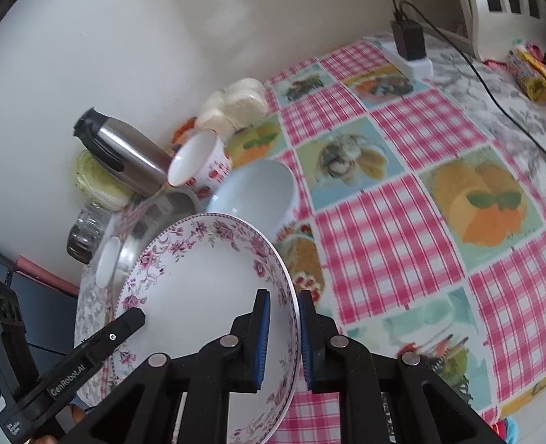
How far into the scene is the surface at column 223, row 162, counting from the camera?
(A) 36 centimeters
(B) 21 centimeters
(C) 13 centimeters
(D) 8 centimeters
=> A
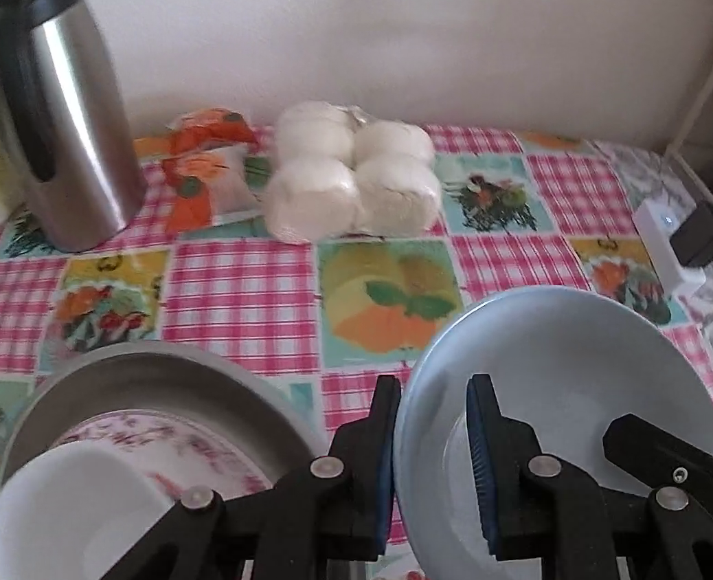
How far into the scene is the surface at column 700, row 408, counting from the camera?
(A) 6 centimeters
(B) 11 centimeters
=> B
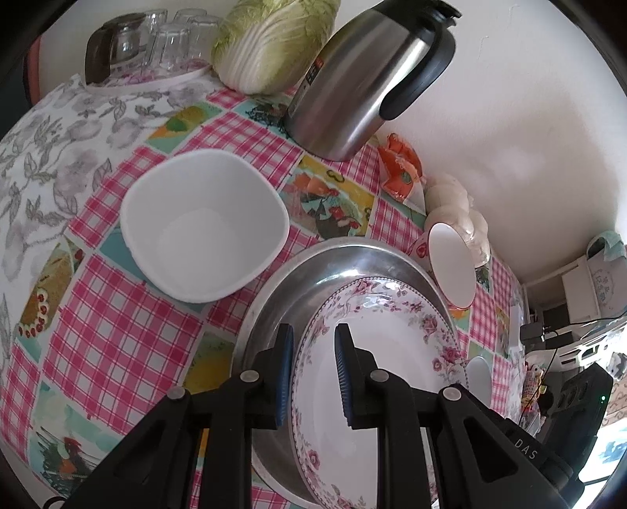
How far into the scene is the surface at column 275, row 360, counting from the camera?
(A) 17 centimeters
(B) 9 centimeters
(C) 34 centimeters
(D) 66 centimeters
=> B
